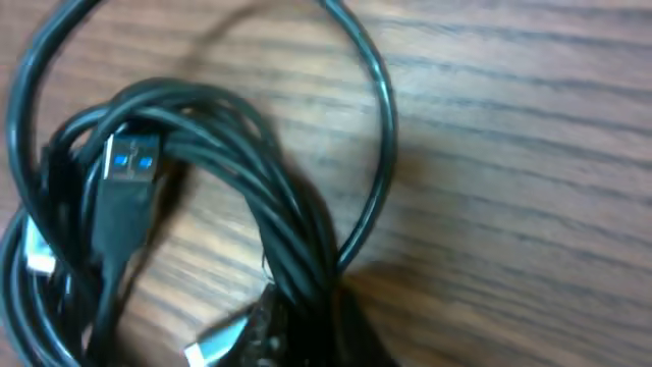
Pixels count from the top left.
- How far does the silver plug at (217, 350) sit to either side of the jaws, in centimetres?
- 3.5cm left
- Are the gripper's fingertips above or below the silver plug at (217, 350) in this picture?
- above
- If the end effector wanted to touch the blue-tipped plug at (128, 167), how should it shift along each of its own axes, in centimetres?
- 5.8cm left; 3.4cm up; 1.9cm forward
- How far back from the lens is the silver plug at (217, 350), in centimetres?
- about 11.0cm
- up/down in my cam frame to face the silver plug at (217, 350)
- down
